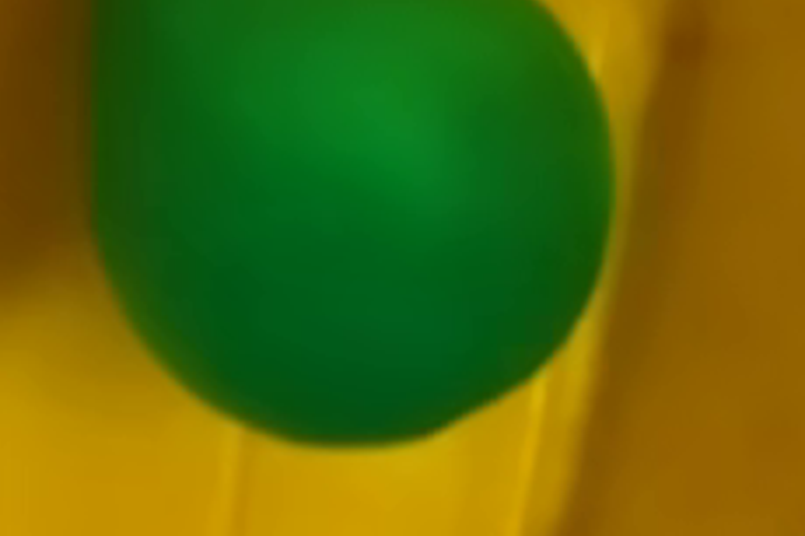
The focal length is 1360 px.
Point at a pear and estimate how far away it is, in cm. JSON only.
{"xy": [348, 117], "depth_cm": 13.8}
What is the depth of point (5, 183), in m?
0.196
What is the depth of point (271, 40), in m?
0.140
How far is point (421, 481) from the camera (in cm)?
22.2
